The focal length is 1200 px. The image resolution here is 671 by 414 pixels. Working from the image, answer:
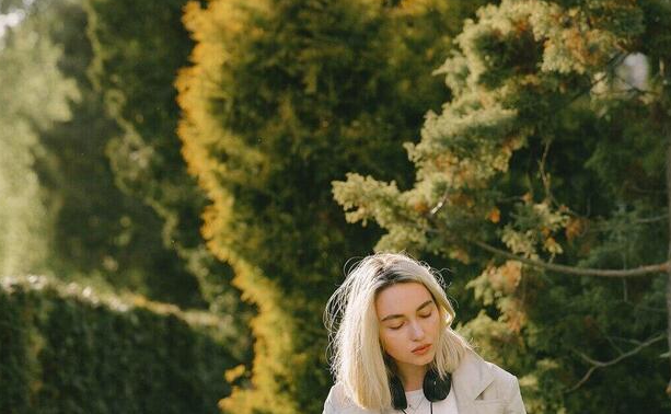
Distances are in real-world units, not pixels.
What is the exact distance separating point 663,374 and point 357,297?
6851mm

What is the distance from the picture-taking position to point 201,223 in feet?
65.6

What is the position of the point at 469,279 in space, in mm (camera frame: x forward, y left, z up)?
(10902, -1217, -663)

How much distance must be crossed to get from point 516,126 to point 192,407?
1231cm

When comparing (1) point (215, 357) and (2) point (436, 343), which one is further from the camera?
(1) point (215, 357)

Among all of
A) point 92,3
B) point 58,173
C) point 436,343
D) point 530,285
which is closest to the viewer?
point 436,343

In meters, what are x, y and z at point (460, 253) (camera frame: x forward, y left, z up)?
(8.26, -0.86, -0.32)

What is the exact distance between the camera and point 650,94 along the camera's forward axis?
8.28 m

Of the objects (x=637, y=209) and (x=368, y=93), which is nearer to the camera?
(x=637, y=209)

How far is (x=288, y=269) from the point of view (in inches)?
457

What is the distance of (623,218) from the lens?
9.11 m

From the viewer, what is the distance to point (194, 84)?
1163cm

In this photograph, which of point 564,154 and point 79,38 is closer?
point 564,154

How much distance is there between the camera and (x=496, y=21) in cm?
824

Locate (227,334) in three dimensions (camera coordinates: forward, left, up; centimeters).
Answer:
(2056, 186, -219)

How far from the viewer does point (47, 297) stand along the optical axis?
1209 centimetres

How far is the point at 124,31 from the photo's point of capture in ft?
67.6

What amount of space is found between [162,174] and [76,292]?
24.0 feet

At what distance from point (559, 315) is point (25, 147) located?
21112mm

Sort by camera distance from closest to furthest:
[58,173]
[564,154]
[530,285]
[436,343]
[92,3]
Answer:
1. [436,343]
2. [530,285]
3. [564,154]
4. [92,3]
5. [58,173]

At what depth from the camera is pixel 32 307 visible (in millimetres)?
11341

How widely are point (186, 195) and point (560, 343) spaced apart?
11811 mm

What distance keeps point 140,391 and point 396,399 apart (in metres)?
11.7
